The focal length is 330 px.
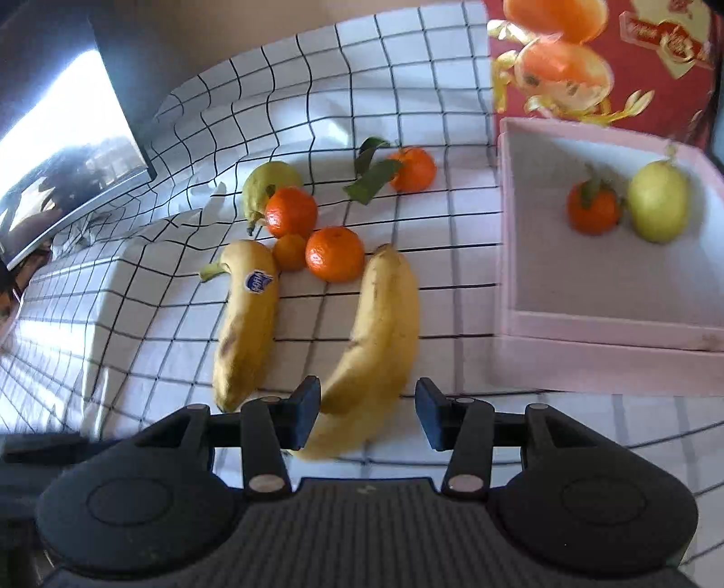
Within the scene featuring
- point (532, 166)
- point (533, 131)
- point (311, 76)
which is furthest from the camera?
point (311, 76)

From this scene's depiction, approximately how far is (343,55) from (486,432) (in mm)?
395

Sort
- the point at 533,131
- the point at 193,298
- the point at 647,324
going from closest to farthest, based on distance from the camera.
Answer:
the point at 647,324 < the point at 533,131 < the point at 193,298

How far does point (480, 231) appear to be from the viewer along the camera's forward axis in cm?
25.1

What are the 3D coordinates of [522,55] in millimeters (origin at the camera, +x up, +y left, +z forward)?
(211, -133, 208)

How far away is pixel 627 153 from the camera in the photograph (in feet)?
0.66

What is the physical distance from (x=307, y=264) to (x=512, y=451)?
0.663 feet

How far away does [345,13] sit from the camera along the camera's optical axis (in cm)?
26.7

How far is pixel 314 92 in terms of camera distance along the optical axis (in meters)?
0.32

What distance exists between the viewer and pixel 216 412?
8.21 inches

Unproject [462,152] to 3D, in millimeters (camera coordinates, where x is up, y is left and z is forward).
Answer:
(157, -99, 318)

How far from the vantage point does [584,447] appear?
0.06 metres

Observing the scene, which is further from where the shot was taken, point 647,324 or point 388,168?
point 388,168

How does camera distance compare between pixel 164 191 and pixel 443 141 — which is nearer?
pixel 443 141

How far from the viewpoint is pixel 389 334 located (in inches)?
6.55

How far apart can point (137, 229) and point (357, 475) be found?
393 millimetres

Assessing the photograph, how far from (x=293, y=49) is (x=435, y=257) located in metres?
0.30

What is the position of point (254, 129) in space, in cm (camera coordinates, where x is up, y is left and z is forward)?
(20.2, 13.1, 34.2)

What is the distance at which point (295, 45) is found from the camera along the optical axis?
0.30 metres

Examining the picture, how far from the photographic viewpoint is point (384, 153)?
319 millimetres

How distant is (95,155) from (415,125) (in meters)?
0.38

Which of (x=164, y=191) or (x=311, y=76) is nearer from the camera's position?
(x=311, y=76)

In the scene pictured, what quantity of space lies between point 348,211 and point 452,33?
23.4 cm
